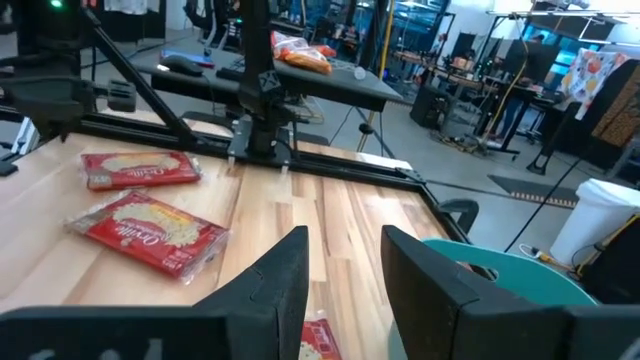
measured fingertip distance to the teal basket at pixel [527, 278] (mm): 337
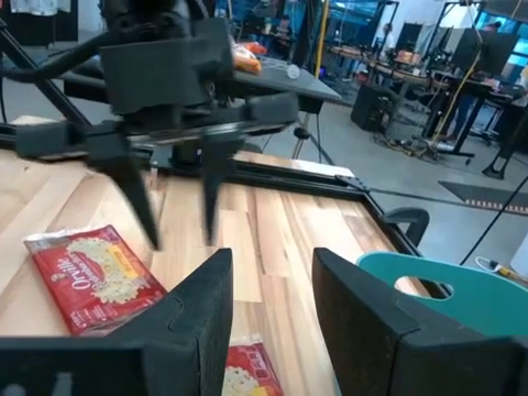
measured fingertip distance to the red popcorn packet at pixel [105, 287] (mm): 308
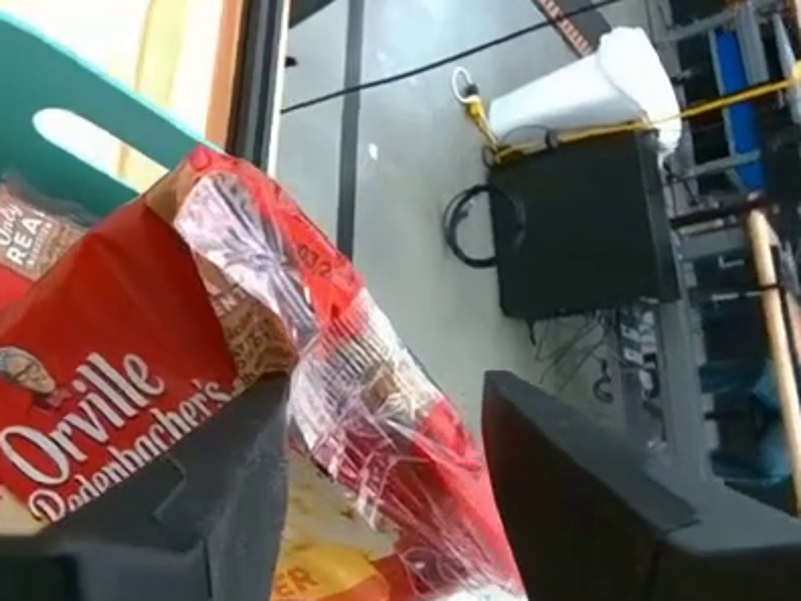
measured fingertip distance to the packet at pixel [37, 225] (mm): 152
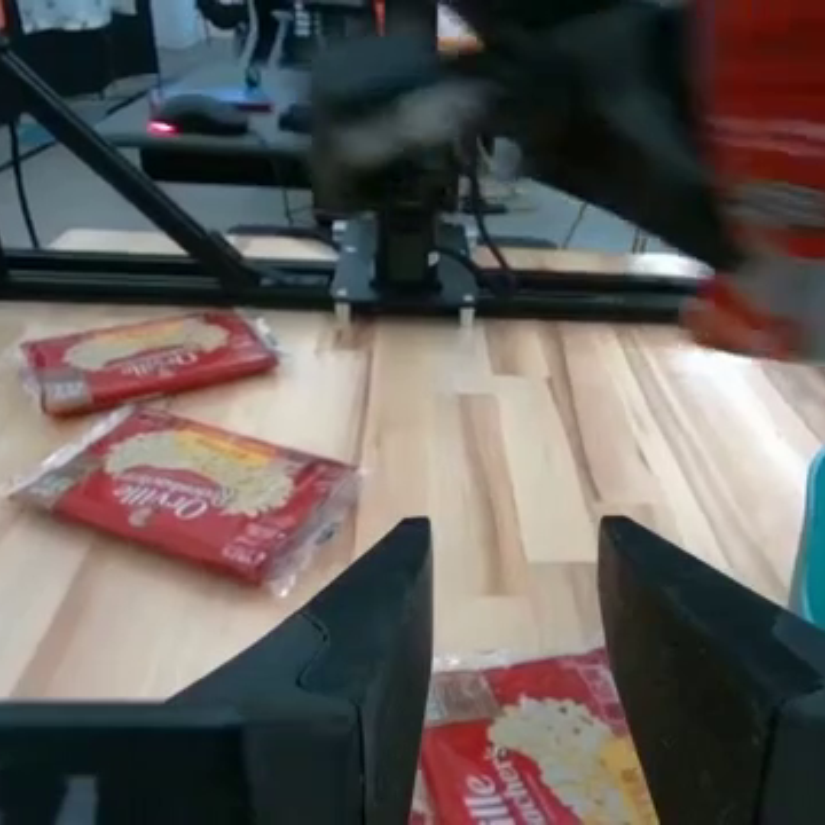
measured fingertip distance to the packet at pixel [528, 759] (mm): 214
